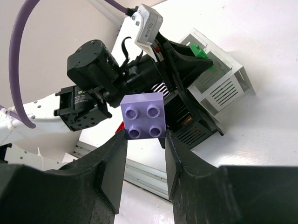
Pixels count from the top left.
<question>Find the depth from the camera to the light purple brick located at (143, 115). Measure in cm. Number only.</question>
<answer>14</answer>
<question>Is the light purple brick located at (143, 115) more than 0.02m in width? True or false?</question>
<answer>True</answer>
